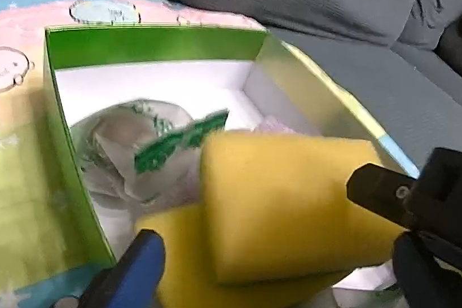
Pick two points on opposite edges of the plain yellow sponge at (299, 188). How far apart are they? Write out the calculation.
Actual size ≈ 6.5 cm
Edges: (294, 134), (308, 275)
Size in the image = √((308 - 294)² + (275 - 134)²) = 142 px
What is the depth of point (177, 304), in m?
0.124
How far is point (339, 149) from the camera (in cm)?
17.0
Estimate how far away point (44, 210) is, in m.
0.169
